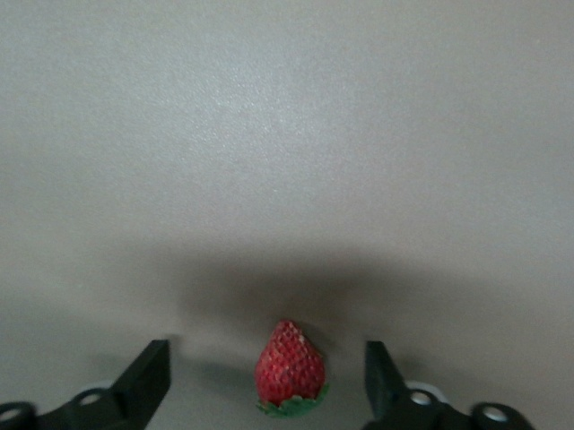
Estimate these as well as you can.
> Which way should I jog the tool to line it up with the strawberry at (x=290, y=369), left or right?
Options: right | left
right
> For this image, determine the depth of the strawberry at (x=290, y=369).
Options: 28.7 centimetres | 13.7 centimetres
13.7 centimetres
